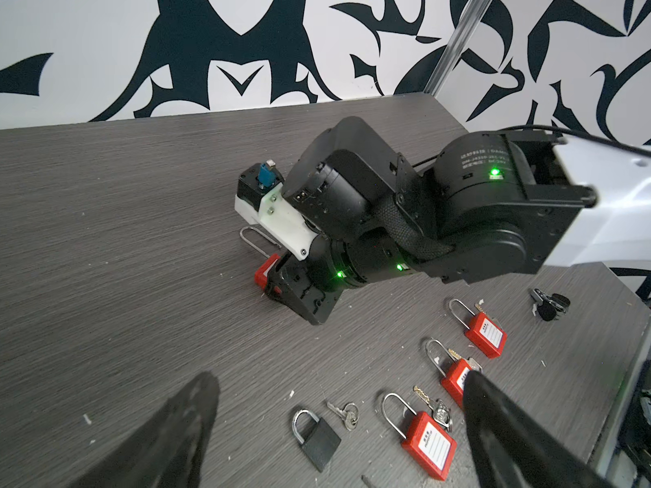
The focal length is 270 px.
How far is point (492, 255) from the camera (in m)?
0.156
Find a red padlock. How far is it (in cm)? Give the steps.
Location: (428, 443)
Opposite edges: (404, 448), (433, 419)
Size in the image = √((433 − 404)² + (448 − 419)²) = 41 px
Real size ≈ 4.2 cm
Distance from the camera = focal length × real size ÷ size in the image = 270 × 4.2 ÷ 41 = 27.7 cm
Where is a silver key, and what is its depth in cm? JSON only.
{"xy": [349, 412], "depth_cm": 29.8}
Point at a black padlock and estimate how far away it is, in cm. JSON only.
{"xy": [319, 446], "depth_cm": 26.7}
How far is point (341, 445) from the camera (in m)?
0.282
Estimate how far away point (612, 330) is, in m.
0.494
